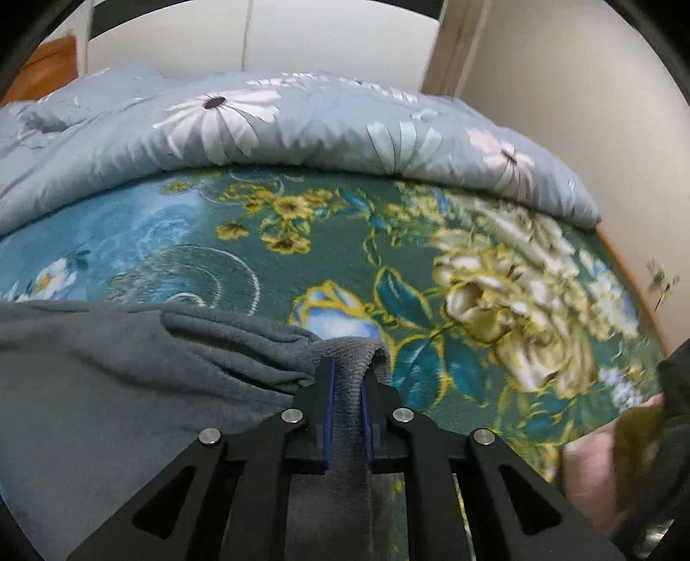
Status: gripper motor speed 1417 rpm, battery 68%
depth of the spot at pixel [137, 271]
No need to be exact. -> 18 centimeters
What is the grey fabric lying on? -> A floral-patterned bed covering
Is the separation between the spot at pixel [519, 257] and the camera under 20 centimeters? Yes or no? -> No
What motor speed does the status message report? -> 1417 rpm
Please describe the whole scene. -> A bed is covered with a green and blue floral sheet, with a pale blue daisy-print quilt bunched up along the far side. A piece of grey cloth lies at the near left, with the dark jaws of a gripper reaching in around its edge. A pale wall is on the right and white panels stand behind the bed.
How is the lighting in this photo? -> Fairly dim and soft indoor light
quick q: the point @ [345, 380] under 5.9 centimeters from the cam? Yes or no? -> No
